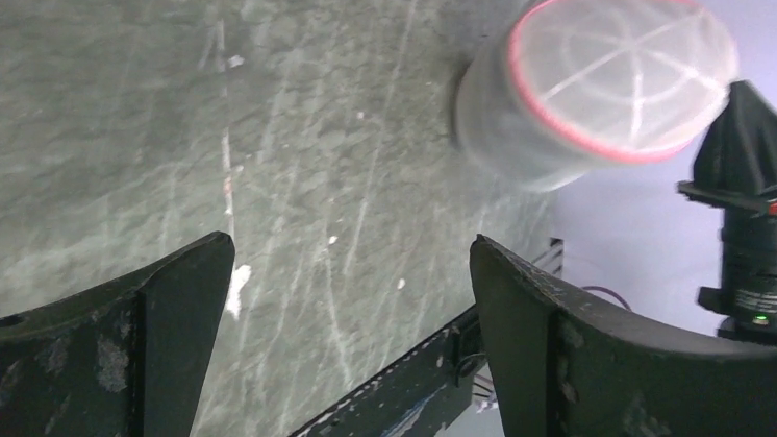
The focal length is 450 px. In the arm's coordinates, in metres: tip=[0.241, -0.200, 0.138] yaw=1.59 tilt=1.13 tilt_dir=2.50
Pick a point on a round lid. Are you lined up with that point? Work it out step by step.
Round lid: at (621, 53)
Spot straight below the gripper: (158, 208)
Gap right in the picture ≈ 0.249 m
Gap up in the picture ≈ 0.099 m
Picture right, in the arm's axes = (cos(yaw), sin(yaw)) = (cos(1.59), sin(1.59)) = (-0.019, 1.000)
Picture up, in the arm's axes = (-sin(yaw), cos(yaw)) = (-1.000, -0.019)
Move = gap right * picture right + gap up * picture up = 0.249 * (-0.019, 1.000) + 0.099 * (-1.000, -0.019) = (-0.104, 0.247) m
New position = tip + move = (0.241, -0.200) + (-0.104, 0.247) = (0.137, 0.047) m
Length of the move = sqrt((-0.104)^2 + 0.247^2) = 0.268 m
Lined up (within 0.02 m)? 0.268 >= 0.02, so no
